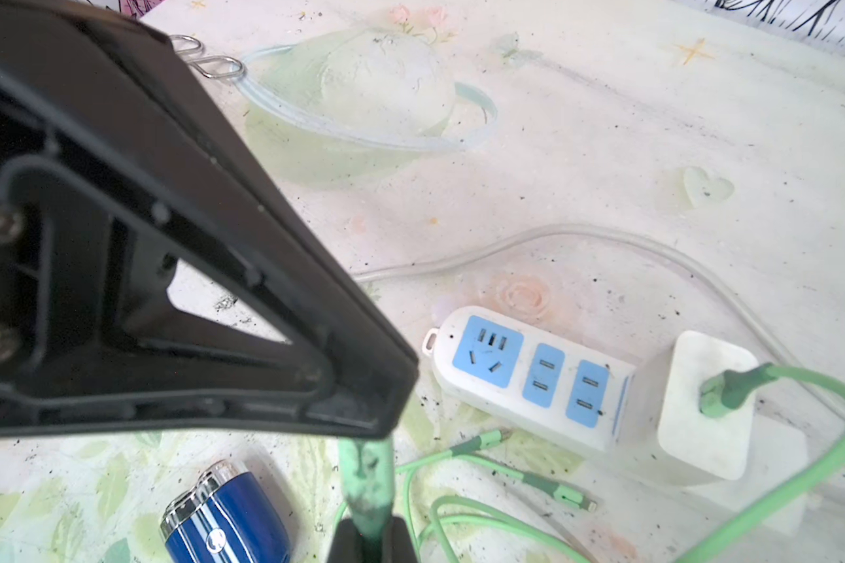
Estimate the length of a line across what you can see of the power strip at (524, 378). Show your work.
True size ≈ 5.4 cm
Edges: (508, 419), (544, 330)
Size in the image = √((544 - 508)² + (419 - 330)²) = 96 px
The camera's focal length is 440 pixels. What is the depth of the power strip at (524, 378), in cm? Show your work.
Distance from the camera = focal length × true size / size in the image = 440 × 5.4 / 96 = 24.8 cm
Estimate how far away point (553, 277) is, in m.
0.309
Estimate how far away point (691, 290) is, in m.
0.291
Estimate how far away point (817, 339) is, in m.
0.266
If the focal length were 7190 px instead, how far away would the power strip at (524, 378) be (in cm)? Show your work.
Distance from the camera = focal length × true size / size in the image = 7190 × 5.4 / 96 = 404.4 cm
